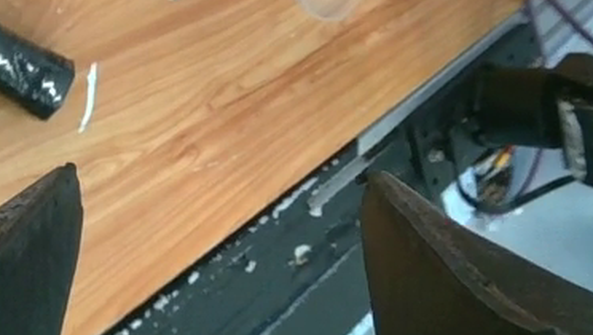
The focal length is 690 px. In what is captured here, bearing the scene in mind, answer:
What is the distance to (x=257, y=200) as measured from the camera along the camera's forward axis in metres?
0.41

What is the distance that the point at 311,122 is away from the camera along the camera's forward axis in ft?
1.43

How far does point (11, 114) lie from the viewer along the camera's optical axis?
0.954ft

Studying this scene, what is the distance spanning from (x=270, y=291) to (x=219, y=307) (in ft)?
0.13

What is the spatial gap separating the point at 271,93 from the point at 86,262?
5.77 inches

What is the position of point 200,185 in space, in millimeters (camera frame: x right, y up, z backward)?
(-53, -9, -375)

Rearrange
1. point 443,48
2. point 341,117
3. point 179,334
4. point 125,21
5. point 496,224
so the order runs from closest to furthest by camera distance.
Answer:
point 125,21 → point 179,334 → point 341,117 → point 443,48 → point 496,224

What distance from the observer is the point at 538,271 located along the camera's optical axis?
0.10 metres

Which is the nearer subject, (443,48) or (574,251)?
(443,48)

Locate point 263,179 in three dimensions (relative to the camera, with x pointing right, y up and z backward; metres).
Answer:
(-0.021, -0.006, -0.411)

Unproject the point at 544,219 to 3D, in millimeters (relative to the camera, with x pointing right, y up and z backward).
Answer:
(236, -48, -697)

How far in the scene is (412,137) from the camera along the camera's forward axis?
1.682ft

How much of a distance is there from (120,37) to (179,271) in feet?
0.43

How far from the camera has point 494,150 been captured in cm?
59.8

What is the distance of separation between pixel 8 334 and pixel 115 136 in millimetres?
240

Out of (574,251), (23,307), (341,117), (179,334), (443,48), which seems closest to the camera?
(23,307)

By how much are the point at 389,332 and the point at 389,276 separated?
10 mm

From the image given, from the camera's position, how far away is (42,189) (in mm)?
128

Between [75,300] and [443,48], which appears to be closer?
[75,300]

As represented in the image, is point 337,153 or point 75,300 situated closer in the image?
point 75,300

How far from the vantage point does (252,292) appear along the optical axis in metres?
0.42

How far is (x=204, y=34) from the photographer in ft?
1.19
